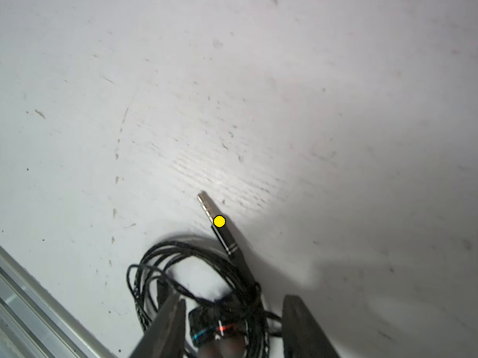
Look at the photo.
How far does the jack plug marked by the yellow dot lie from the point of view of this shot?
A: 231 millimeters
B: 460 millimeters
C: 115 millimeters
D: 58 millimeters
C
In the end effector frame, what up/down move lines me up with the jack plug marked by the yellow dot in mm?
Up 14 millimeters.
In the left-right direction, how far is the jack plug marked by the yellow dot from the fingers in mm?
Left 5 millimeters.
